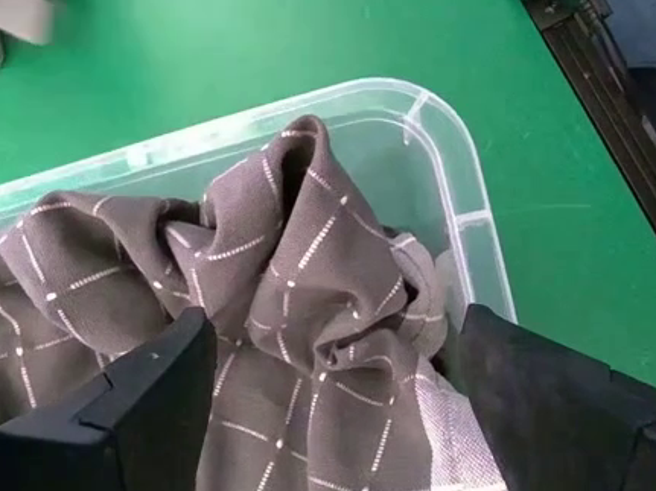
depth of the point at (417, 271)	0.19 metres
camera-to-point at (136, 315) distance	0.18 metres
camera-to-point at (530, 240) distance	0.28 metres
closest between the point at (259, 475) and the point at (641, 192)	the point at (259, 475)
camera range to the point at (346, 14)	0.32 metres
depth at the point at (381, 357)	0.18 metres
